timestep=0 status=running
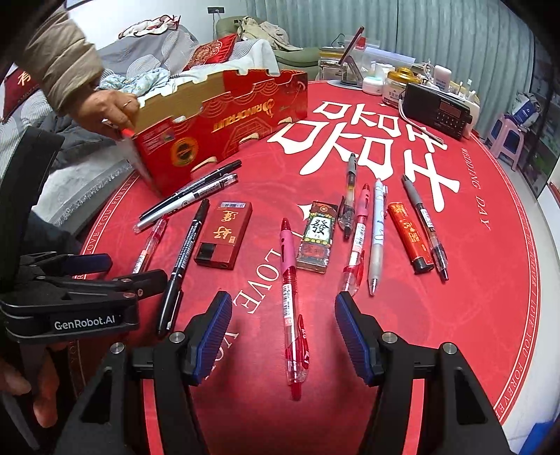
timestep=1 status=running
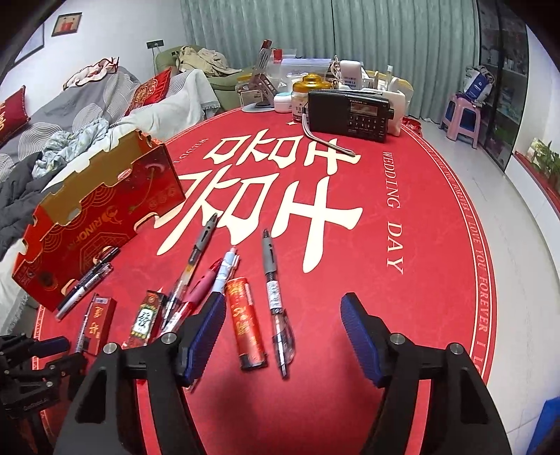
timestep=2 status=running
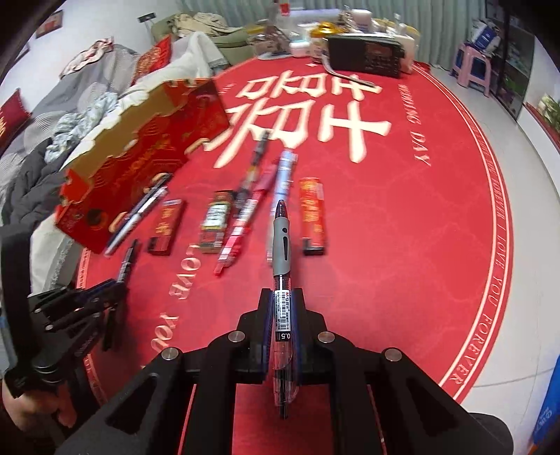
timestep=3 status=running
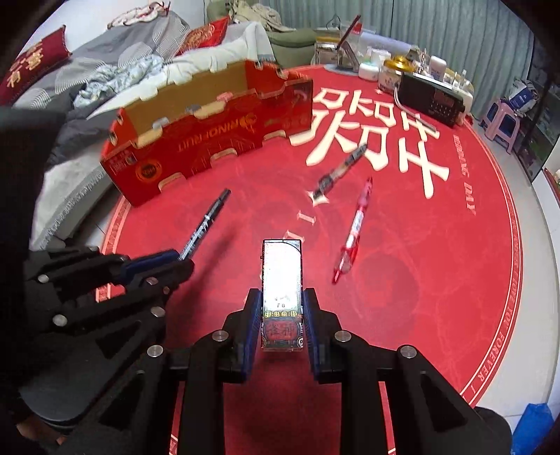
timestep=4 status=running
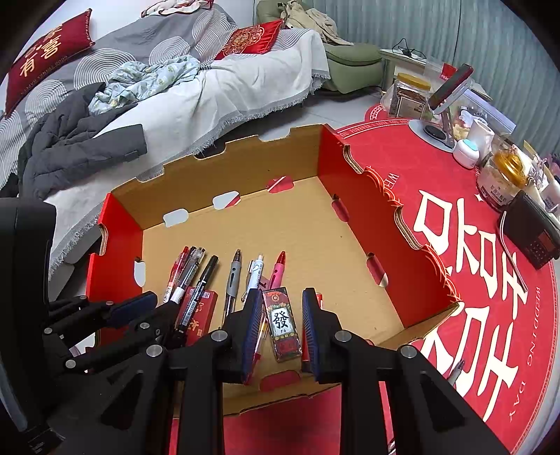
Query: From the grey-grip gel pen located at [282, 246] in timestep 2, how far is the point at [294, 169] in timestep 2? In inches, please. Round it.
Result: 5 inches
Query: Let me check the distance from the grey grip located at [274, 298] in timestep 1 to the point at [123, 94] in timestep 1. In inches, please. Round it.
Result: 76 inches
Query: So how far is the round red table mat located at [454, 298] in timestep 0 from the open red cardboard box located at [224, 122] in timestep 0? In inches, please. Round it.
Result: 12 inches
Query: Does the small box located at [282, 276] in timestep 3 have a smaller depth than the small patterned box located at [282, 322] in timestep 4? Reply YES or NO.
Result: YES
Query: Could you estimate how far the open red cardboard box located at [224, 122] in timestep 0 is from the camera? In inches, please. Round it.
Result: 9 inches
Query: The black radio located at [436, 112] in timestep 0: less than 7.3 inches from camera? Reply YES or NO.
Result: NO
